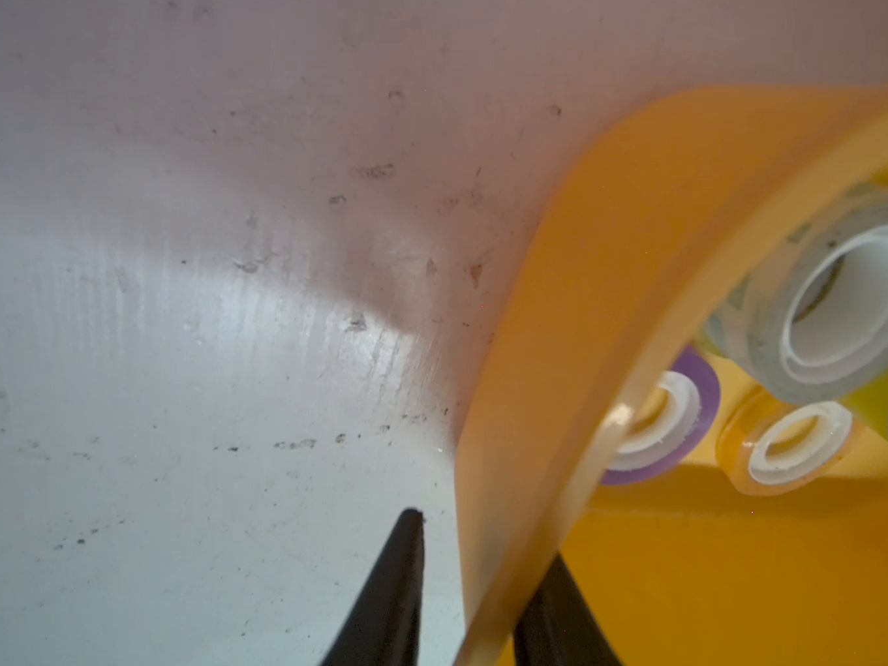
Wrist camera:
> If you scatter-plot the objects' pixel coordinates on matplotlib's default y-up axes without inverting them, which of the purple tape roll at (691, 364) or the orange roll at (769, 468) is plotted higher?
the orange roll
> Treated as a south-up map, would the orange roll at (769, 468) lie to the south of the purple tape roll at (691, 364)?
no
> If the orange roll at (769, 468) were pushed sideways toward the image's nearest edge, would it go right or left?
right
> To retreat from the orange roll at (769, 468), should a gripper at the image's centre head right or left in the picture?
left
